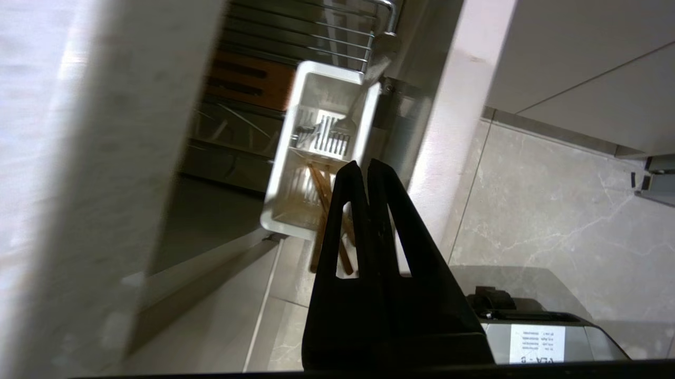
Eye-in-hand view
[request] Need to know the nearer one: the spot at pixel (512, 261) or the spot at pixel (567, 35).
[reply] the spot at pixel (567, 35)
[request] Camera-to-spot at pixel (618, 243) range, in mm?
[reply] 861 millimeters
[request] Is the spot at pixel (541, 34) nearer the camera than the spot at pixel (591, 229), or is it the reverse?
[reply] the spot at pixel (541, 34)
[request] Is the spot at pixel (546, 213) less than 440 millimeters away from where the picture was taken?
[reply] no
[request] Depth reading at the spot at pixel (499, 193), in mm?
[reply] 880 millimeters
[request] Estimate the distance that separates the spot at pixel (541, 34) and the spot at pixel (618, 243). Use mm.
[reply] 688 millimeters
